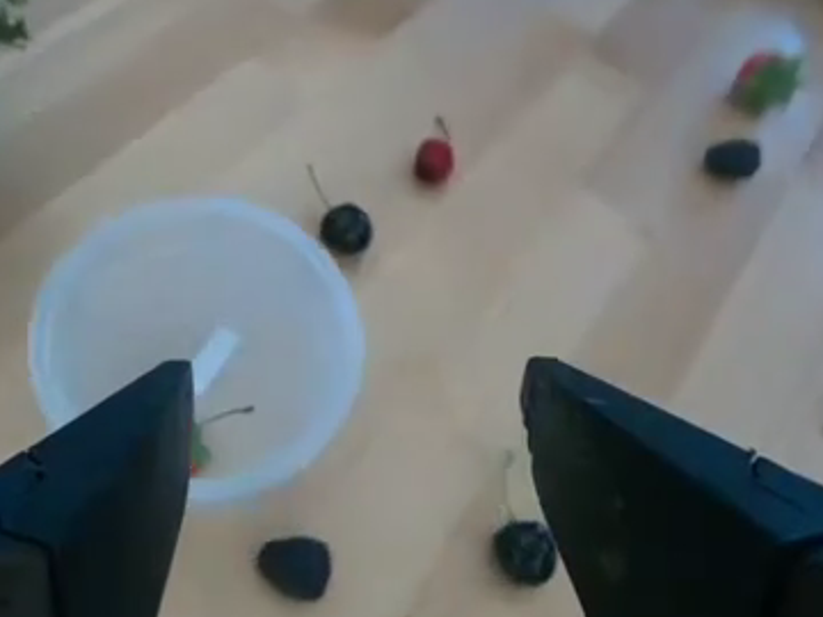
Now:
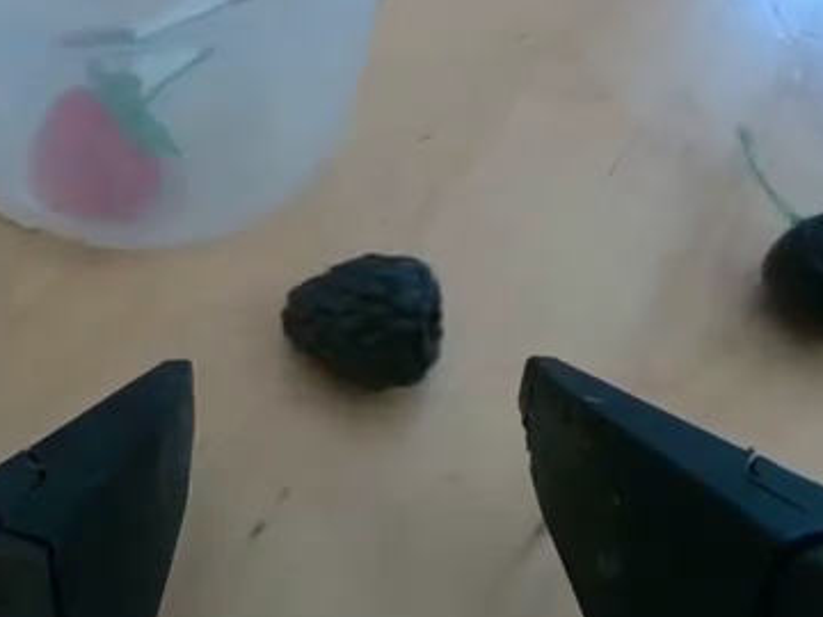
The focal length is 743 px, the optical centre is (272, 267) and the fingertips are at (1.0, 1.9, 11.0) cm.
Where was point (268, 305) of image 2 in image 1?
[251, 551]
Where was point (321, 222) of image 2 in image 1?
[291, 508]
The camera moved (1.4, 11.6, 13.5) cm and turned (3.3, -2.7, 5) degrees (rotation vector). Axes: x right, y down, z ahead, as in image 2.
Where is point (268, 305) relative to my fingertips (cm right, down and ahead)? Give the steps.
Same point in image 1: (251, 551)
Lens distortion: small
Corrected for the turn = (251, 551) rotated by (-3.3, 2.7, -5) degrees = (313, 601)
Disparity in y = 601 - 305 = 296 px
Pixels from centre = 601 - 267 = 334 px
Depth = (focal length × move down - pixels from centre × move ahead) / disparity = (743 × 11.6 - 334 × 13.5) / 296 = (8618.8 - 4509) / 296 = 4109.8 / 296 = 13.9 cm
Right of the camera = (x - centre x) × depth / focal length = (268 - 272) × 13.9 / 743 = -0.1 cm
Down from the camera = (y - centre y) × depth / focal length = (305 - 267) × 13.9 / 743 = 0.7 cm
From the fingertips = (right, down, depth) - fingertips = (-0.1, 0.7, 13.9) - (1.0, 1.9, 11.0) = (-1.1, -1.2, 2.9) cm
Between the fingers? no
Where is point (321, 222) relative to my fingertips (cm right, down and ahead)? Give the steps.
Same point in image 1: (291, 508)
Lens distortion: small
Corrected for the turn = (291, 508) rotated by (-3.3, 2.7, -5) degrees = (350, 553)
Disparity in y = 553 - 222 = 331 px
Pixels from centre = 553 - 267 = 286 px
Depth = (focal length × move down - pixels from centre × move ahead) / disparity = (743 × 11.6 - 286 × 13.5) / 331 = (8618.8 - 3861) / 331 = 4757.8 / 331 = 14.4 cm
Right of the camera = (x - centre x) × depth / focal length = (321 - 272) × 14.4 / 743 = 0.9 cm
Down from the camera = (y - centre y) × depth / focal length = (222 - 267) × 14.4 / 743 = -0.9 cm
From the fingertips = (right, down, depth) - fingertips = (0.9, -0.9, 14.4) - (1.0, 1.9, 11.0) = (-0.1, -2.8, 3.4) cm
Between the fingers? no
